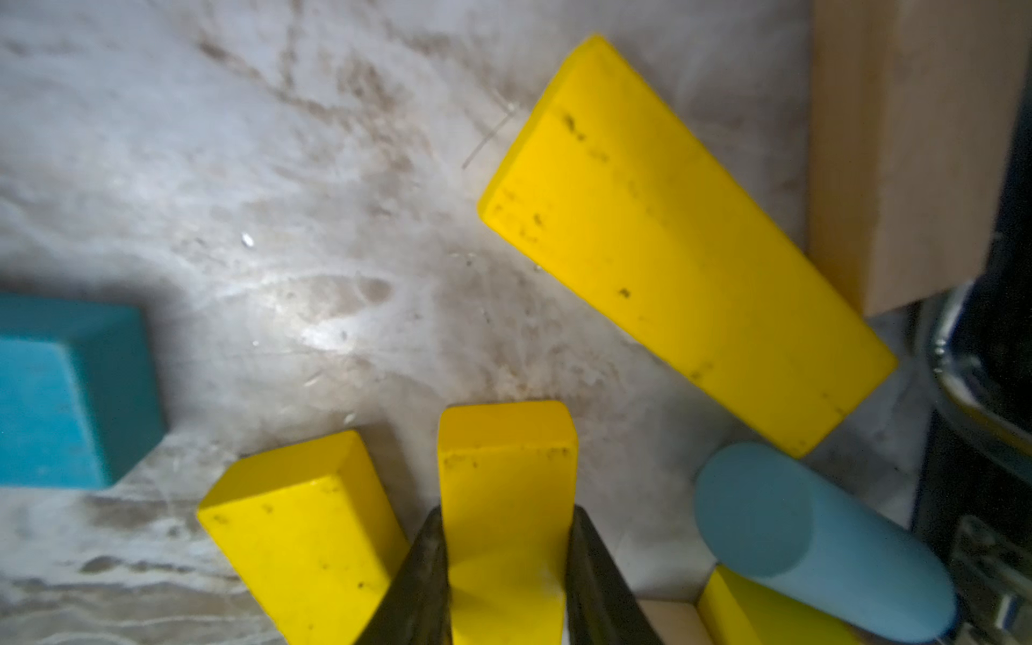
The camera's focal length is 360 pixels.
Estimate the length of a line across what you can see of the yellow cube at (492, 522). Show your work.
Actual size ≈ 2.9 cm
Endpoints: (443, 522), (571, 522)
Size in the image = 571 − 443 = 128 px
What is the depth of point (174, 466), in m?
0.083
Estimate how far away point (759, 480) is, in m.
0.086
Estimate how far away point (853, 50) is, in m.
0.060
